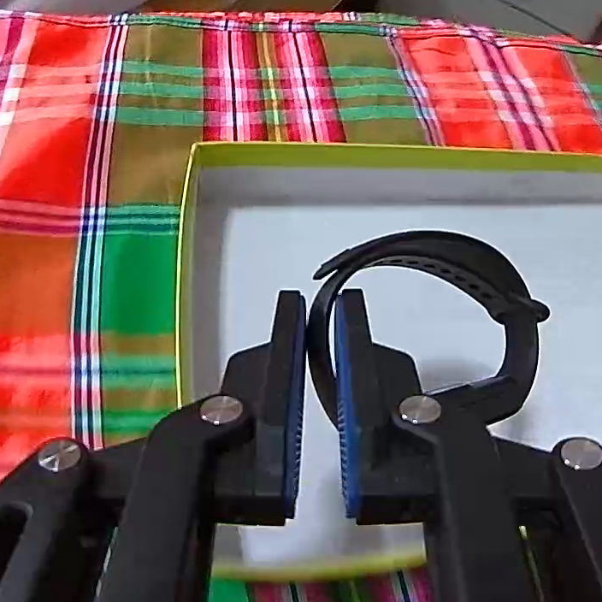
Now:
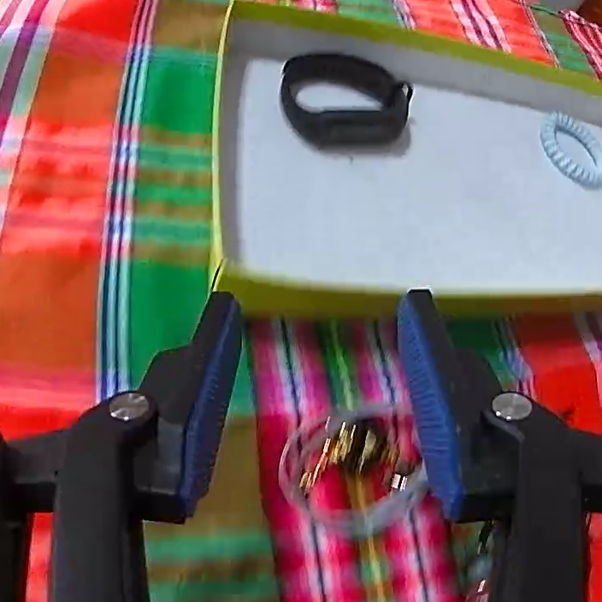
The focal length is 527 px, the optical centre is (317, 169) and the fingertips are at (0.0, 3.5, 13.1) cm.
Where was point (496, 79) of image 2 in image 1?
[539, 182]
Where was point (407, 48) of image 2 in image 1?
[427, 168]
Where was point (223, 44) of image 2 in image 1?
[186, 203]
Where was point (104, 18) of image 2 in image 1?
[48, 175]
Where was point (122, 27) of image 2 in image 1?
[70, 186]
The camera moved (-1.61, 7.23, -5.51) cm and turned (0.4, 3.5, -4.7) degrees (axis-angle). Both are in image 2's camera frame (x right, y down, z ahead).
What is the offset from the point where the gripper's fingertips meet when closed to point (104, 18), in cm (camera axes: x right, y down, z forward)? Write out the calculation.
Same point in image 1: (48, 175)
Lens distortion: too large to triangulate
Depth by eye ≈ 25.2 cm
Right of the camera ≈ -11.1 cm
Down from the camera ≈ -7.9 cm
From the fingertips = (right, down, depth) - fingertips = (-11.1, -7.9, 25.2) - (0.0, 3.5, 13.1) = (-11.1, -11.4, 12.1) cm
Between the fingers? no
